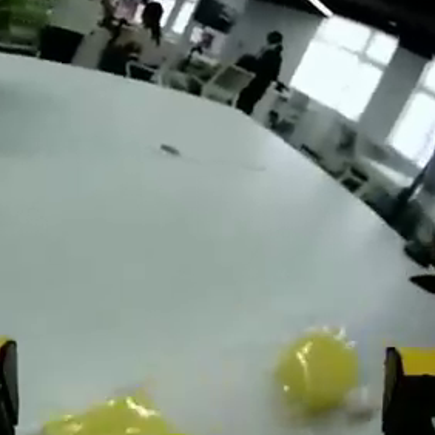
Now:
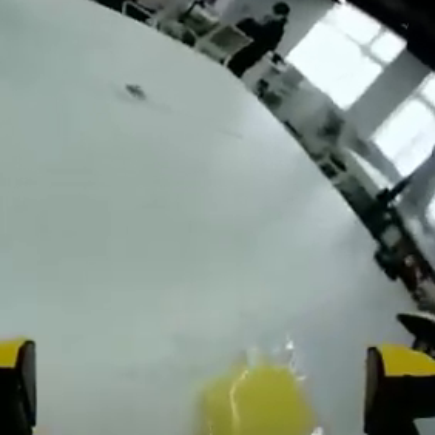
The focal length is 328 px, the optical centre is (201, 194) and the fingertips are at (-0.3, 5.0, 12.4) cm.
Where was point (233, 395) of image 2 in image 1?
[300, 355]
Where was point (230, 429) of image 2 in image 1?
[303, 381]
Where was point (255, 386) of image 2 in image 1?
[316, 349]
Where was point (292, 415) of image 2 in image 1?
[347, 368]
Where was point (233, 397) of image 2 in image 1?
[300, 356]
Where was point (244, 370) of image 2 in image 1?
[305, 338]
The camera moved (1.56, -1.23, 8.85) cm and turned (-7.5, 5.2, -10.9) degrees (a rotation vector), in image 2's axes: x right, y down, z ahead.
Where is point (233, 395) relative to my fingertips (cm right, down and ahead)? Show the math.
Match in image 1: (300, 355)
Lens distortion: significant, but it mostly cancels in the depth
Corrected for the turn = (300, 355) rotated by (7.5, -5.2, 10.9) degrees = (238, 314)
Shift in y = 314 - 395 = -81 px
Pixels from centre = 314 - 194 = 120 px
Depth = (focal length * move down - pixels from centre * move ahead) / shift = (328 * (-1.23) - 120 * 8.85) / (-81) = (-403.44 - 1062) / (-81) = -1465.44 / (-81) = 18.1 cm
Right of the camera: about 2.0 cm
Down from the camera: about 12.9 cm
From the fingertips = (right, down, depth) - fingertips = (2.0, 12.9, 18.1) - (-0.3, 5.0, 12.4) = (2.3, 7.9, 5.7) cm
Between the fingers? no
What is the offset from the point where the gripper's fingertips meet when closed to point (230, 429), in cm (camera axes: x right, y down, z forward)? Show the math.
Match in image 1: (303, 381)
Lens distortion: too large to triangulate
Depth: about 16.5 cm
Right of the camera: about 1.8 cm
Down from the camera: about 14.6 cm
From the fingertips = (right, down, depth) - fingertips = (1.8, 14.6, 16.5) - (-0.3, 5.0, 12.4) = (2.1, 9.6, 4.1) cm
Between the fingers? no
